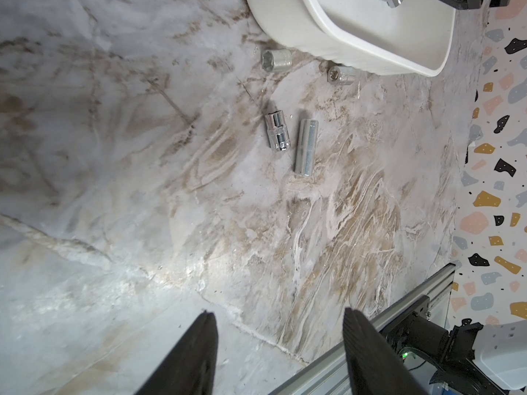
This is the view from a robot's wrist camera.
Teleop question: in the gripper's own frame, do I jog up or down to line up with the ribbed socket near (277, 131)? Up
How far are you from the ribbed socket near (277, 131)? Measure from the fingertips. 13.6 cm
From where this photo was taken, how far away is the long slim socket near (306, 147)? 22.0 cm
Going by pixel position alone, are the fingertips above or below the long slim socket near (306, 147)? Below
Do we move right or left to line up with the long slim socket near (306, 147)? Right
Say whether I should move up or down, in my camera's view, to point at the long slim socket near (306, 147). Up
